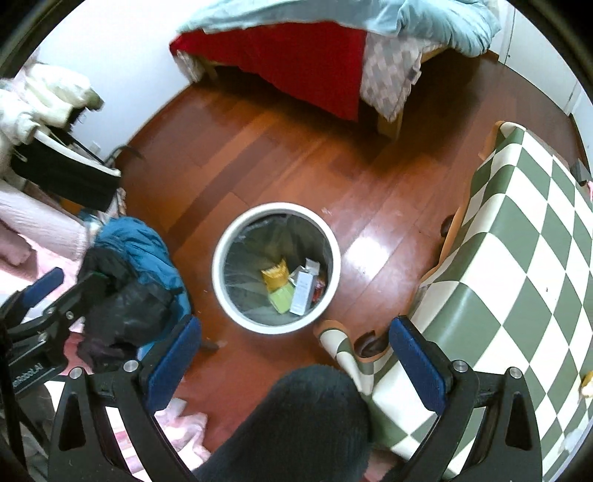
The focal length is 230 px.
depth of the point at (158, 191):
96.4 centimeters
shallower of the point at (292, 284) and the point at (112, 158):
The point at (292, 284)
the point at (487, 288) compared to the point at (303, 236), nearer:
The point at (487, 288)
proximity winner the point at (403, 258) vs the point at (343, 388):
The point at (343, 388)
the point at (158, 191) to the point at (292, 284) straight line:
87.1 centimeters
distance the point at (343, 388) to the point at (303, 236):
35.4 centimeters
